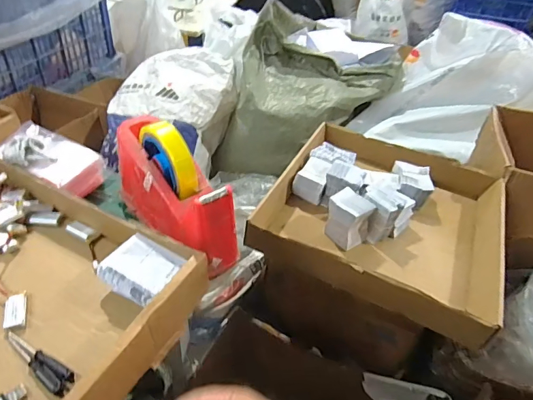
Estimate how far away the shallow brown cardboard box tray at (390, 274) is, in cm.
72.6
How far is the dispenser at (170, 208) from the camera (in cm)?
46.7
